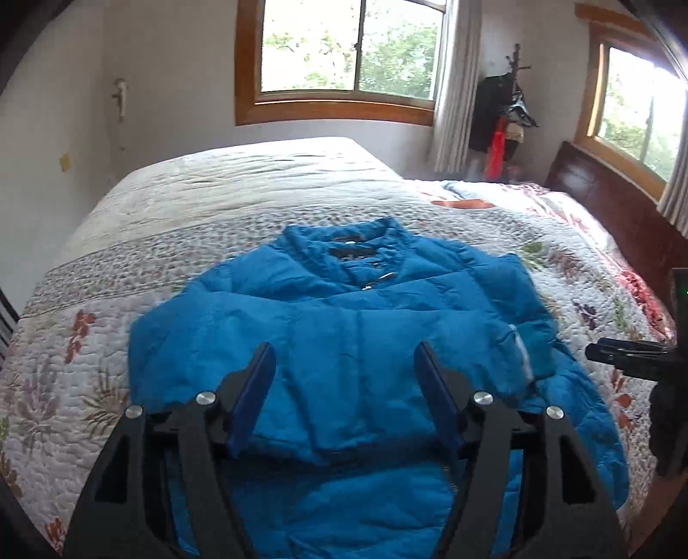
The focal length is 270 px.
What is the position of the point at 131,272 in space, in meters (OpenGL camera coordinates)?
(-0.361, 0.017, -0.338)

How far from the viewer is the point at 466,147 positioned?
5.879ft

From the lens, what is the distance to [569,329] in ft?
0.968

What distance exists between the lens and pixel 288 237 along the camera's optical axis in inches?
14.37

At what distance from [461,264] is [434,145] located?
185.4 cm

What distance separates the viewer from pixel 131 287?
317 millimetres

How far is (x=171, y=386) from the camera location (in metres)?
0.163

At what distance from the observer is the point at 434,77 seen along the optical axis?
5.142 feet

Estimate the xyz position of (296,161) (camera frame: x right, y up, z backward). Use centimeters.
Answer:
(-14.7, 36.5, -73.1)

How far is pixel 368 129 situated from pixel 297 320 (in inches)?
72.47

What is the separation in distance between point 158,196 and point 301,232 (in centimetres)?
51.0

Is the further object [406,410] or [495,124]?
[495,124]

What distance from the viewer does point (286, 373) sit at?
0.205 metres

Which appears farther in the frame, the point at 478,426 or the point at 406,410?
the point at 406,410

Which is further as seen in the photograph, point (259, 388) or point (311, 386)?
point (311, 386)

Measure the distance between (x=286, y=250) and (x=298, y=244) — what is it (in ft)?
0.063

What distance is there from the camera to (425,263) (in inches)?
13.99

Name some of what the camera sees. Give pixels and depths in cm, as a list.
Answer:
- bed (215, 202): 52.3 cm
